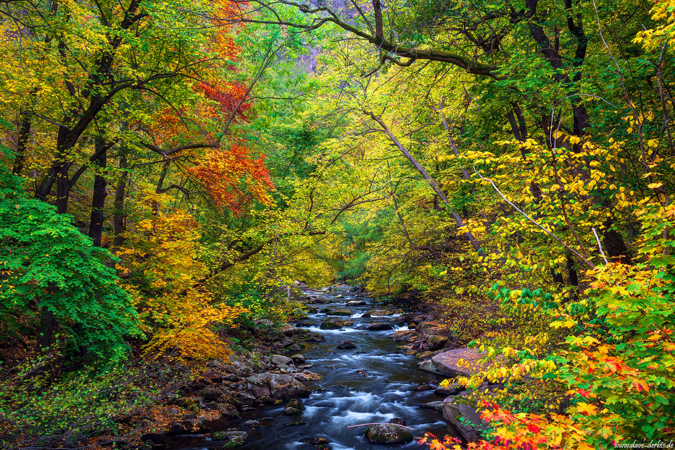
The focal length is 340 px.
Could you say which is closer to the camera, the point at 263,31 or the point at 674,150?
the point at 674,150

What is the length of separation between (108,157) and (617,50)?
15.0 metres

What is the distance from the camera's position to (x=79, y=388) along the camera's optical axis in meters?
5.89

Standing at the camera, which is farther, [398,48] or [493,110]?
[493,110]

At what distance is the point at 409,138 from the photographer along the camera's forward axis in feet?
46.5

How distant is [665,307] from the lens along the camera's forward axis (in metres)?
2.73

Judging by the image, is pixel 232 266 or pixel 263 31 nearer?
pixel 263 31

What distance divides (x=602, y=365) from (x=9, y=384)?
787cm

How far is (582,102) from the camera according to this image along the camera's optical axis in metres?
5.59

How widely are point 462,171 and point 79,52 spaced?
39.8 ft

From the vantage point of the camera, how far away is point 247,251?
15094 mm

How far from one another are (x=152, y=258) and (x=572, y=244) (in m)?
10.2

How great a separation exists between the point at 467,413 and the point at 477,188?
5924mm

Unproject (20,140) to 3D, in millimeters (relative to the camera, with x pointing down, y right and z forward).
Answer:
(-2188, -8247, 8742)

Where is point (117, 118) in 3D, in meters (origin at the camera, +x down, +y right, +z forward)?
(-2.84, -5.86, 8.95)

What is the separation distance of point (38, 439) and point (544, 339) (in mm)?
7250

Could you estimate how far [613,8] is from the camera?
609cm

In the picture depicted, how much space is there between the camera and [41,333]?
6598 millimetres

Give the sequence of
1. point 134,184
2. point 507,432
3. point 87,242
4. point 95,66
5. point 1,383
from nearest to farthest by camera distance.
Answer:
point 507,432 < point 1,383 < point 87,242 < point 95,66 < point 134,184

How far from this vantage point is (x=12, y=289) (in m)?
5.49

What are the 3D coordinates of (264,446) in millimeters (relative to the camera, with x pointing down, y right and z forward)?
(5567, -1842, 8430)

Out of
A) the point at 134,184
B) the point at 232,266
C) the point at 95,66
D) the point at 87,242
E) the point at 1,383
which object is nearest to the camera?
the point at 1,383

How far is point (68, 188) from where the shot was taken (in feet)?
26.9
